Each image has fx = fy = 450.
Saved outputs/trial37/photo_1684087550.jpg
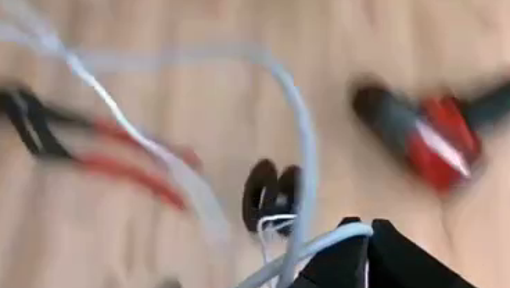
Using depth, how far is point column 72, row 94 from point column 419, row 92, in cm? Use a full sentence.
The straight-line distance between point column 72, row 94 and point column 419, row 92 is 37.5 cm.
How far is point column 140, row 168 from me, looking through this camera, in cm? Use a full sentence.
The z-distance from the camera to point column 140, row 168 is 46.6 cm.
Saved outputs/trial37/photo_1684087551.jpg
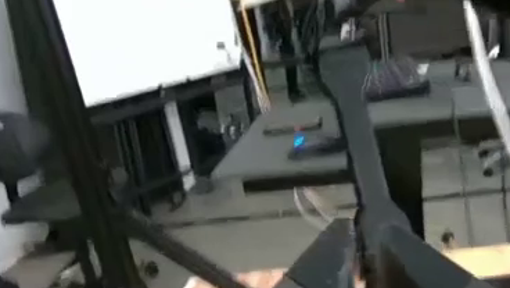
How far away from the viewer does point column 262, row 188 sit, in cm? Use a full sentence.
The z-distance from the camera to point column 262, row 188 is 94.1 cm.
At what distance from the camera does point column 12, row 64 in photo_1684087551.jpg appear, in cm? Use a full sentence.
Relative to the camera, point column 12, row 64 in photo_1684087551.jpg sits at a depth of 287.9 cm.
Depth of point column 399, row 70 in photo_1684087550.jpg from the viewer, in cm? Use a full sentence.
The image puts point column 399, row 70 in photo_1684087550.jpg at a depth of 50.5 cm.
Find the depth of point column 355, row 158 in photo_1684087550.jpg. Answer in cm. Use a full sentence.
The range from the camera to point column 355, row 158 in photo_1684087550.jpg is 46.8 cm.
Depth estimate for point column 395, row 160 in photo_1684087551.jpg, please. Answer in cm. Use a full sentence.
Relative to the camera, point column 395, row 160 in photo_1684087551.jpg sits at a depth of 85.9 cm.
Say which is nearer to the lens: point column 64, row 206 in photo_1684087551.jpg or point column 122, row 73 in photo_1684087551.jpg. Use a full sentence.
Of point column 64, row 206 in photo_1684087551.jpg and point column 122, row 73 in photo_1684087551.jpg, the one in front from the camera's view is point column 64, row 206 in photo_1684087551.jpg.
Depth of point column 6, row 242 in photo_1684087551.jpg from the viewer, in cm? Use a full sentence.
Point column 6, row 242 in photo_1684087551.jpg lies at roughly 296.7 cm from the camera.
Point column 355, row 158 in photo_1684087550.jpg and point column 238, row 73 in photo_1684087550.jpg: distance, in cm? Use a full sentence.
A string stretched from point column 355, row 158 in photo_1684087550.jpg to point column 238, row 73 in photo_1684087550.jpg would measure 15.9 cm.
